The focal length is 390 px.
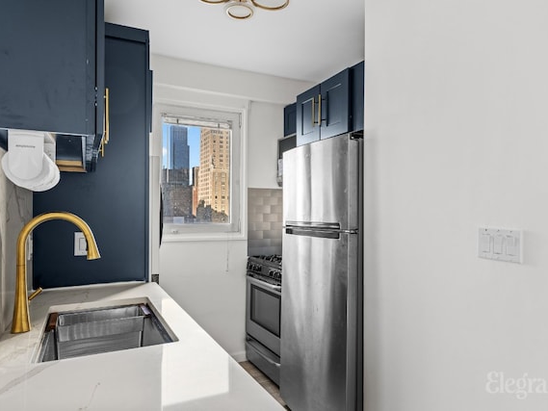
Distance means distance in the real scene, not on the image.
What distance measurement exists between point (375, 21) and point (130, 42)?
1.22 m

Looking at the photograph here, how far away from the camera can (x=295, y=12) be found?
237cm

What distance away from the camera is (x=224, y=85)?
338 centimetres

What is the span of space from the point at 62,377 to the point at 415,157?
1462 millimetres

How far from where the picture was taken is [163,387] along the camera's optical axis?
83 cm

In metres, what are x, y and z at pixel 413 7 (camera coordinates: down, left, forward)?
(-0.86, -0.60, 1.69)

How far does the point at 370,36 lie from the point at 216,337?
8.68 ft

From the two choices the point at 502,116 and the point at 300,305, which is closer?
the point at 502,116

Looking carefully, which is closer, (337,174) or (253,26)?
(337,174)

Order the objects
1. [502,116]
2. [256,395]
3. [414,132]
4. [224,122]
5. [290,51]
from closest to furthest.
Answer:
[256,395], [502,116], [414,132], [290,51], [224,122]

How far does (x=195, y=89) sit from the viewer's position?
328 cm

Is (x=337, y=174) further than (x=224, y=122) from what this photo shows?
No

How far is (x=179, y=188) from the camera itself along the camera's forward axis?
134 inches

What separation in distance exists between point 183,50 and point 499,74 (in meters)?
2.35

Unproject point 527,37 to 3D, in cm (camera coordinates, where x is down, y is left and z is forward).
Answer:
(-54, -81, 125)

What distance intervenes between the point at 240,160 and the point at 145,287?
185 centimetres

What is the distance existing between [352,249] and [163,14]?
184 centimetres

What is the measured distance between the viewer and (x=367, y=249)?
1955 millimetres

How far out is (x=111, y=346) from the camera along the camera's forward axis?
147 cm

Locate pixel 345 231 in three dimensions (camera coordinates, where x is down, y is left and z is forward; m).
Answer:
(0.13, -0.37, 2.01)

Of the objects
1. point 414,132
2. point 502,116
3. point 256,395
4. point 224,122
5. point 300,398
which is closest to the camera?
point 256,395

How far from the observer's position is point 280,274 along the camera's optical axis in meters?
2.91

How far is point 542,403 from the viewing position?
47.4 inches
